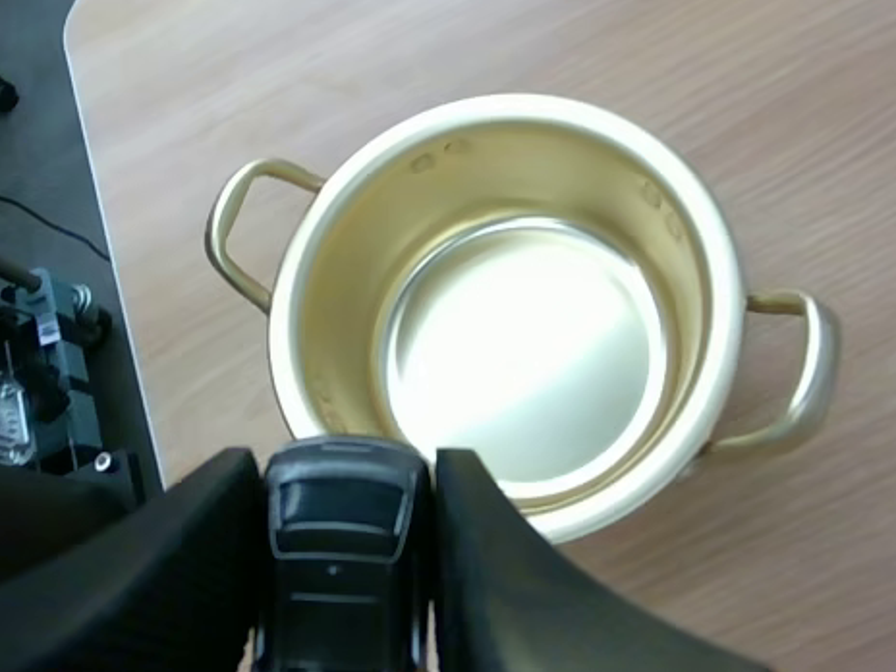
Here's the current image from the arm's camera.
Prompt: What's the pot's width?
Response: 6.4 in

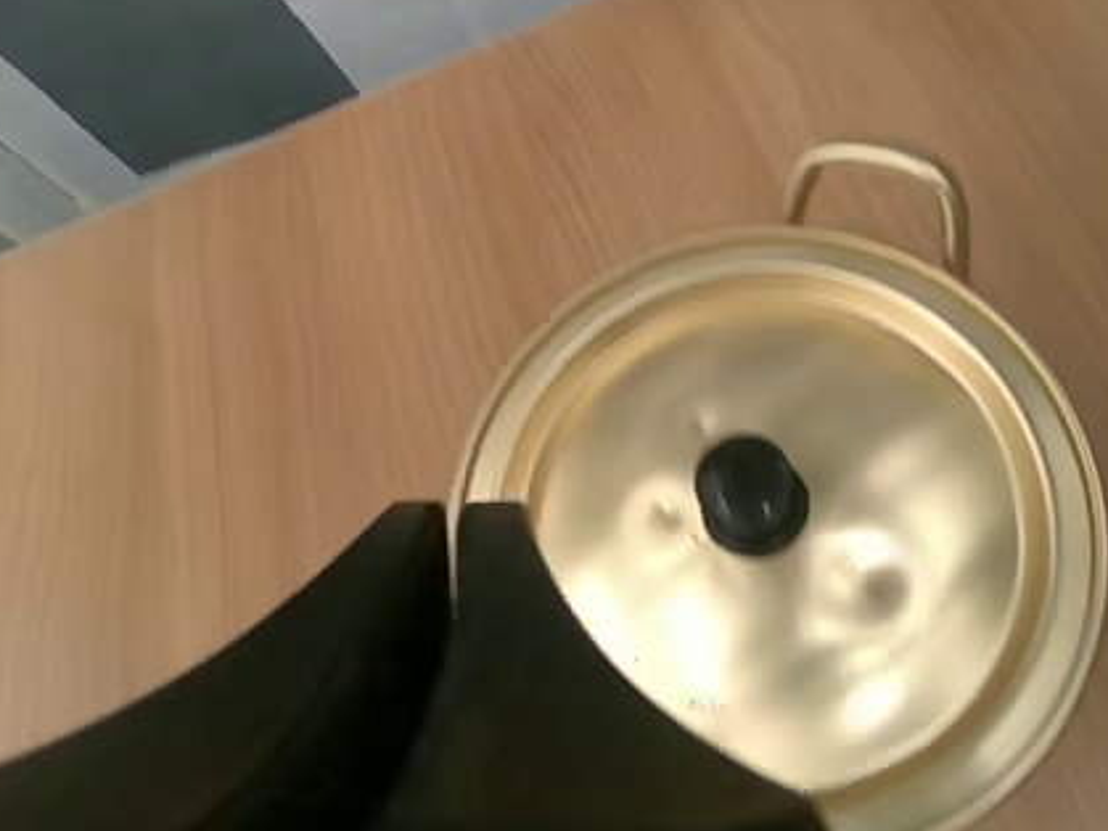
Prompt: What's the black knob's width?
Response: 1.0 in

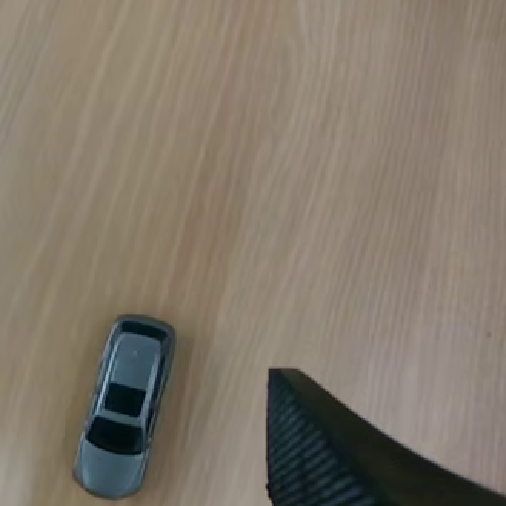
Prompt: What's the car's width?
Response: 1.0 in

